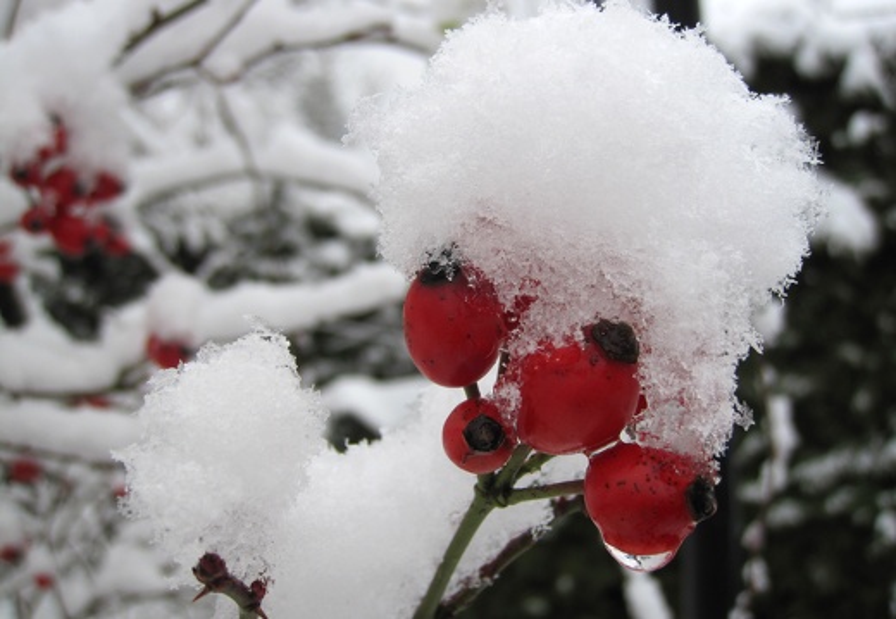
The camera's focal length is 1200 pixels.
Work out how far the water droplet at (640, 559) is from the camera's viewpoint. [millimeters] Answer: 135
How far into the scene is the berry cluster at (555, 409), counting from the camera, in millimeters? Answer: 123
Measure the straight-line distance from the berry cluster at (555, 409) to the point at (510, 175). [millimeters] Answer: 24
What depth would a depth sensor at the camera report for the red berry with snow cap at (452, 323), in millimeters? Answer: 126
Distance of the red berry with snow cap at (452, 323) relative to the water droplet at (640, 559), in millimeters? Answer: 35
